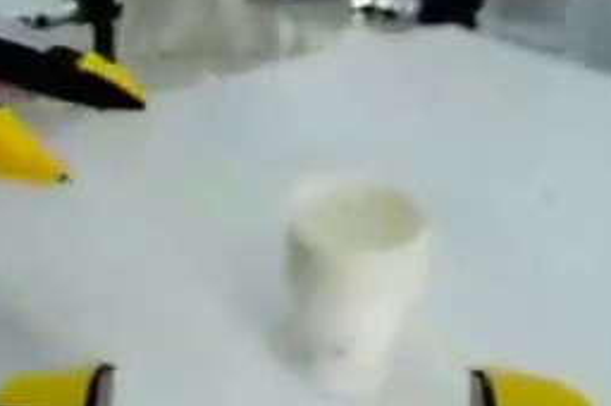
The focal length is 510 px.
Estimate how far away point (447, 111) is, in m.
0.666
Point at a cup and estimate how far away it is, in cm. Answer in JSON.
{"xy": [352, 278], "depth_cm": 23.5}
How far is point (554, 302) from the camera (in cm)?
33.0
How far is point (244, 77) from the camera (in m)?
0.769
